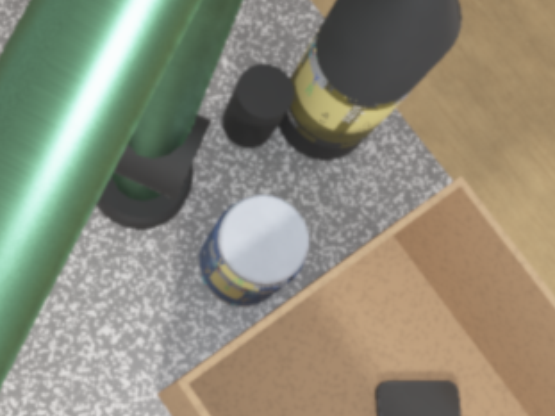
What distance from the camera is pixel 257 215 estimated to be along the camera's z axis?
2.483ft

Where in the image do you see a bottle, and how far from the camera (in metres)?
(373,49), 0.677 metres

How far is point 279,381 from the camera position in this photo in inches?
33.38

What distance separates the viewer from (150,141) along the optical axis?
69.4cm

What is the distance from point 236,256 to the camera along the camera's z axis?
0.746m

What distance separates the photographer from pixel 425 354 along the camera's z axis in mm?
879

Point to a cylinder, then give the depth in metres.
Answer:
(257, 106), 0.813 metres

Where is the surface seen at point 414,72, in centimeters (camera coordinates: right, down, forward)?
(9.7, -9.6, 69.7)

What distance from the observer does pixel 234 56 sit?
91.3cm

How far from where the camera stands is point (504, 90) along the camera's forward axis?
76.36 inches

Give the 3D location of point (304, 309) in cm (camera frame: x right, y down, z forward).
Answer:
(2.3, 8.8, 86.7)

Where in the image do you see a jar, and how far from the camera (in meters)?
(254, 250), 0.750 meters

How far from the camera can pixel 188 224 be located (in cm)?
86.6
